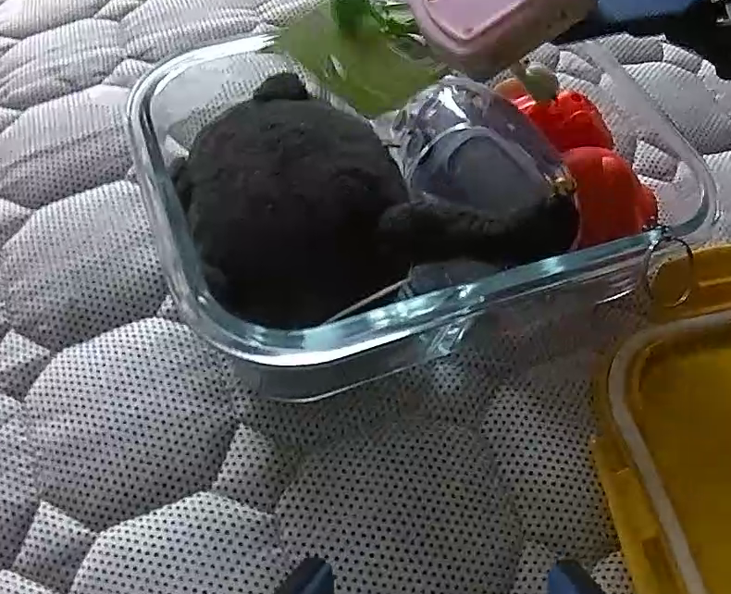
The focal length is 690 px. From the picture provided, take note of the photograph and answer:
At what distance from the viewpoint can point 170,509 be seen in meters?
0.202

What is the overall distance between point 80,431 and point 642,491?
7.29 inches

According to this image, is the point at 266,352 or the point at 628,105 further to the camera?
the point at 628,105

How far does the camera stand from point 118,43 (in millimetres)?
335

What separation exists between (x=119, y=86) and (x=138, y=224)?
93 millimetres

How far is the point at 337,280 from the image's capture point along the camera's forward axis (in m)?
0.192

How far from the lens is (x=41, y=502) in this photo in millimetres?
201

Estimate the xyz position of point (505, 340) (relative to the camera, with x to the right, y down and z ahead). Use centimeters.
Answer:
(5.0, 1.5, 24.5)

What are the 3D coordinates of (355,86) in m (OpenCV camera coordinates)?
(-0.004, -0.073, 0.230)

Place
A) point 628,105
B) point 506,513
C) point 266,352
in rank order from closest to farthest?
point 266,352, point 506,513, point 628,105

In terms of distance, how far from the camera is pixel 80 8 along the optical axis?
356mm

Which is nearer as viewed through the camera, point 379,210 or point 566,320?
point 379,210

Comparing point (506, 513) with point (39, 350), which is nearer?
point (506, 513)

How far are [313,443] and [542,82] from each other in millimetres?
163

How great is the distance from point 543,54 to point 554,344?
180mm

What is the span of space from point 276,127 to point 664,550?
0.586 ft

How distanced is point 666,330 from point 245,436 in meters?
0.155

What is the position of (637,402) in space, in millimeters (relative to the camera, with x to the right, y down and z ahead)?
(92, 35, 221)

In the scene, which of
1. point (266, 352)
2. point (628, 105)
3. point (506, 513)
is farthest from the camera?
point (628, 105)

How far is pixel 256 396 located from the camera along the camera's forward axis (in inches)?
8.93

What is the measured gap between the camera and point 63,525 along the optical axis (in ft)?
0.646

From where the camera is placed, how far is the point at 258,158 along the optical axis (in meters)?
0.201

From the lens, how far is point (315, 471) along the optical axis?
212mm
